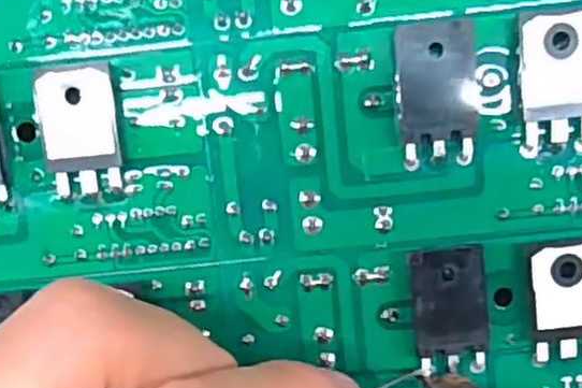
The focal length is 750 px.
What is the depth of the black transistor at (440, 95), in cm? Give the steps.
Edge pixels: (432, 19), (441, 158)
True span ≈ 2.7 cm
Span in the image = √((441 - 432)² + (158 - 19)²) = 139 px
Distance from the camera = focal length × true span / span in the image = 750 × 2.7 / 139 = 14.6 cm
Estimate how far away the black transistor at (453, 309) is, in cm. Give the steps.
Edge pixels: (447, 248), (455, 371)
True span ≈ 2.5 cm
Span in the image = √((455 - 447)² + (371 - 248)²) = 123 px
Distance from the camera = focal length × true span / span in the image = 750 × 2.5 / 123 = 15.2 cm
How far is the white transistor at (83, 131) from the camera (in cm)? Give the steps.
Edge pixels: (69, 65), (86, 196)
True span ≈ 2.7 cm
Span in the image = √((86 - 69)² + (196 - 65)²) = 132 px
Distance from the camera = focal length × true span / span in the image = 750 × 2.7 / 132 = 15.3 cm
